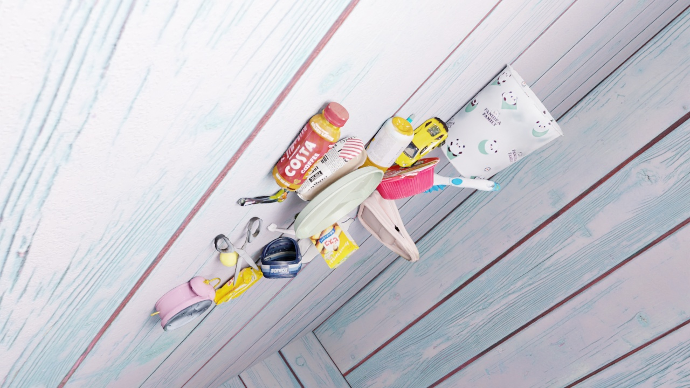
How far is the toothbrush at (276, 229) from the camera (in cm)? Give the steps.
Edge pixels: (267, 227), (295, 232)
Real span across the line of sight ≈ 6.9 cm
Span in the image = sqrt((295 - 267)^2 + (232 - 227)^2) = 28 px
Focal length ≈ 490 px
Depth = focal length * real span / span in the image = 490 * 6.9 / 28 = 120.8 cm
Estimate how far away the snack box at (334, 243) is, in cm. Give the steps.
Edge pixels: (312, 242), (354, 218)
Real span across the line of sight ≈ 12.5 cm
Span in the image = sqrt((354 - 312)^2 + (242 - 218)^2) = 48 px
Depth = focal length * real span / span in the image = 490 * 12.5 / 48 = 127.6 cm
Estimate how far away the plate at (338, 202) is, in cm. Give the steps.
Edge pixels: (294, 233), (381, 171)
Real span across the line of sight ≈ 22.7 cm
Span in the image = sqrt((381 - 294)^2 + (233 - 171)^2) = 107 px
Depth = focal length * real span / span in the image = 490 * 22.7 / 107 = 104.0 cm
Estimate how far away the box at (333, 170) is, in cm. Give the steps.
Edge pixels: (296, 194), (363, 143)
Real span across the line of sight ≈ 16.2 cm
Span in the image = sqrt((363 - 296)^2 + (194 - 143)^2) = 84 px
Depth = focal length * real span / span in the image = 490 * 16.2 / 84 = 94.5 cm
